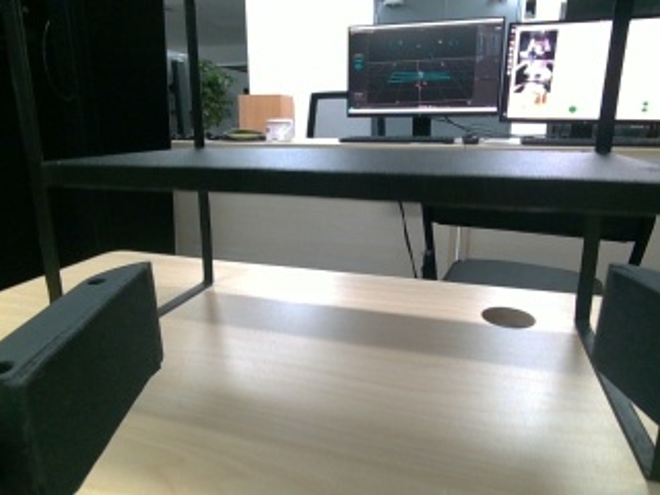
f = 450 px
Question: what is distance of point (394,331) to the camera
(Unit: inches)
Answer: I'd say 17.4 inches.

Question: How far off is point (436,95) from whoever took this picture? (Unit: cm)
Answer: About 178.0 centimetres.

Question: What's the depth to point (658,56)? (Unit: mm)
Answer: That's 1485 millimetres.

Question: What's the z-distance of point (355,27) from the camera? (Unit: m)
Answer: Roughly 1.811 metres from the viewpoint.

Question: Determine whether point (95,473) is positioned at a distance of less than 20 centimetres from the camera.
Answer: no

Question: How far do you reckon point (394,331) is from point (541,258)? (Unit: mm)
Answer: That's roughly 1185 millimetres.

